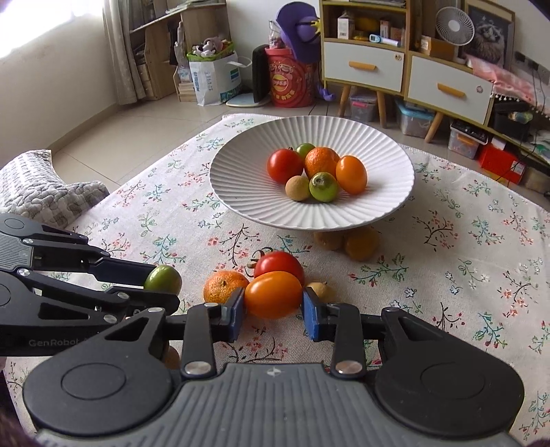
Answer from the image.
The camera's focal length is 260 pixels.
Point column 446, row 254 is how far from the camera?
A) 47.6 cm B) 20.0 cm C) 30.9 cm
B
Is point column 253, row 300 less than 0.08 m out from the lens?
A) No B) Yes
A
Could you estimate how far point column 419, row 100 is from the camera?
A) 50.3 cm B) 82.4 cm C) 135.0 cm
B
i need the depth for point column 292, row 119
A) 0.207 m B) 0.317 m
B
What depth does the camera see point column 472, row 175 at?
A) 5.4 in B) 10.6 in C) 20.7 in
B
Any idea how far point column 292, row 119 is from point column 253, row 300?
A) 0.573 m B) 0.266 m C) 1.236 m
B
